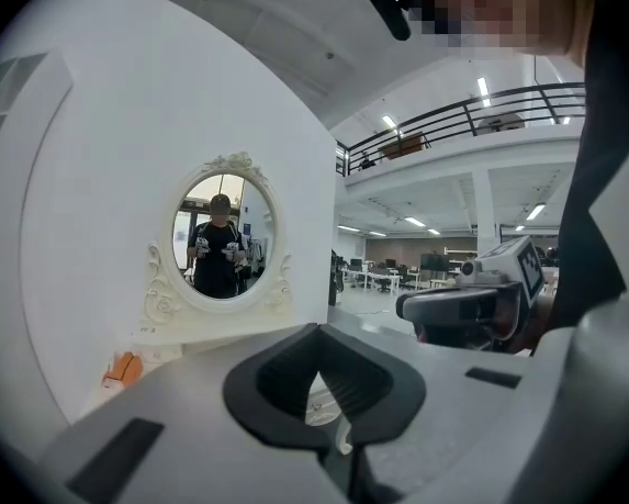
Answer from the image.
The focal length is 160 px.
Of the spot at [396, 171] and the spot at [190, 310], which is a longer way from the camera?
The spot at [396, 171]
hey which is further back, the spot at [444, 174] or the spot at [315, 142]
The spot at [444, 174]
Distance of the spot at [315, 142] relative to the spot at [256, 110]? (Unit: millimetres) Spell it out.
Four hundred twenty millimetres
The spot at [415, 161] vs the spot at [313, 310]: is the first one farther from the camera? (yes/no)
Yes
Camera-to-spot at [256, 110] range? (Unit: millimetres) Spell it out.
Six hundred ninety-four millimetres
What's the length of the vector from the spot at [415, 161] to the spot at [190, 310]? (Unit: millimetres) Spell it out.
Three thousand three hundred seventy-five millimetres
